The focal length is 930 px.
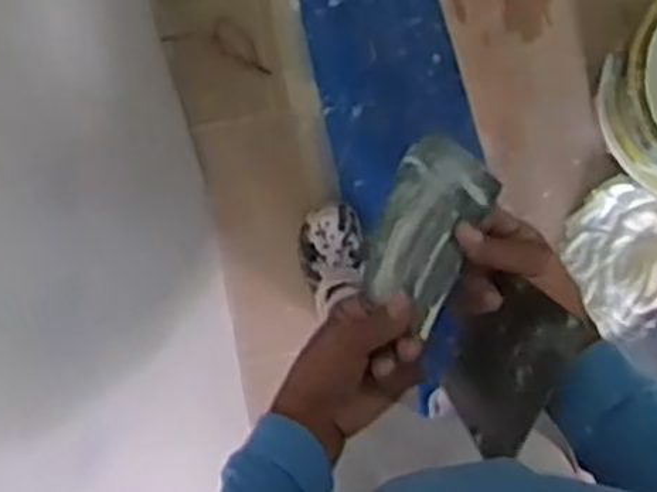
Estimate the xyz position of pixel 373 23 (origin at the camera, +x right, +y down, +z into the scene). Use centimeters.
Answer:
(7.7, -38.5, 160.8)

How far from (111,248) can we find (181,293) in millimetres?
198

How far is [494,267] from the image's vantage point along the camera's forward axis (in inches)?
25.57

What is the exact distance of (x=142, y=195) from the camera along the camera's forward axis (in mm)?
1254

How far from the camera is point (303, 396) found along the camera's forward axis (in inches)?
25.36

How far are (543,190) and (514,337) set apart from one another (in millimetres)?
269

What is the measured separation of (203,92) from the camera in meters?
1.589

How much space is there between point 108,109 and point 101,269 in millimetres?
225

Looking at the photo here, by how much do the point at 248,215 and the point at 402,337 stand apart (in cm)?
98.4

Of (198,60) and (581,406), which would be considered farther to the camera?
(198,60)

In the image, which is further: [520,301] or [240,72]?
[240,72]

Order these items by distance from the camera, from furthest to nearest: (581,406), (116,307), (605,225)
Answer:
(116,307) > (605,225) > (581,406)

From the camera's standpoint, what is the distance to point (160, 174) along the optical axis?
4.425ft

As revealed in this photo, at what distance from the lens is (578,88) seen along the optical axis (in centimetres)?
87.7

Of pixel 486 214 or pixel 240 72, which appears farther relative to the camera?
pixel 240 72

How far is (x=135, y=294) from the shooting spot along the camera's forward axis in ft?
3.803

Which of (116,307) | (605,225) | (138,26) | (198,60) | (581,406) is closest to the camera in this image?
(581,406)

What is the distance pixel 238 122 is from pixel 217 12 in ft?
0.647

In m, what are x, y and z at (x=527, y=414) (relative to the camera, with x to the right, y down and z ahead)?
(0.139, 0.118, 0.651)

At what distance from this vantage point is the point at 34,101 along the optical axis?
1.031 m

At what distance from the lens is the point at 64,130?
1076 millimetres

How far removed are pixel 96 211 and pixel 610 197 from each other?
23.39 inches

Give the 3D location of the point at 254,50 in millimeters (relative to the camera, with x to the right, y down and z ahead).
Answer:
(-129, -341, 1621)
